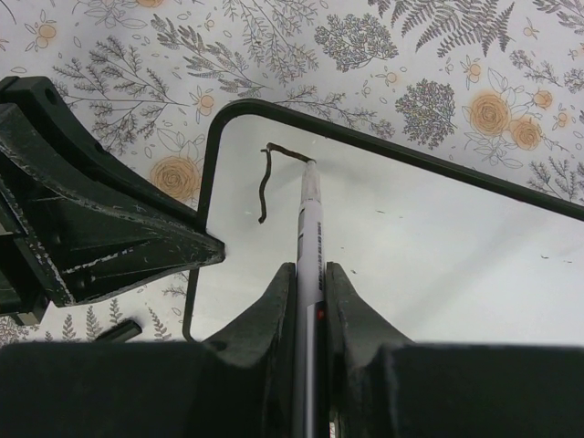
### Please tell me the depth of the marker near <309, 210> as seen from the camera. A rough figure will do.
I'd estimate 15 cm.

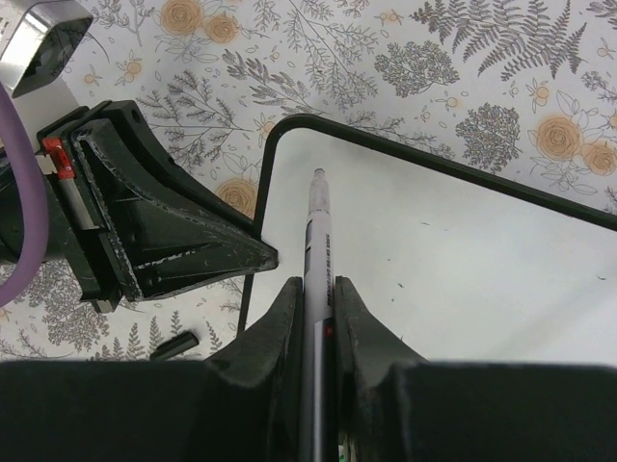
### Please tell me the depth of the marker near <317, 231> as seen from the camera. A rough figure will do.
I'd estimate 15 cm.

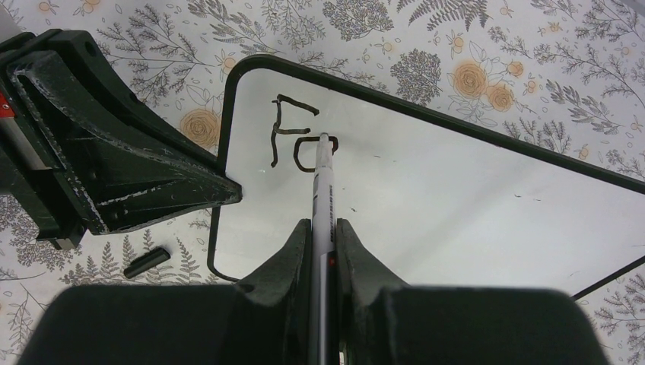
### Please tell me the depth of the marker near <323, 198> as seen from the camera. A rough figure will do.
I'd estimate 14 cm.

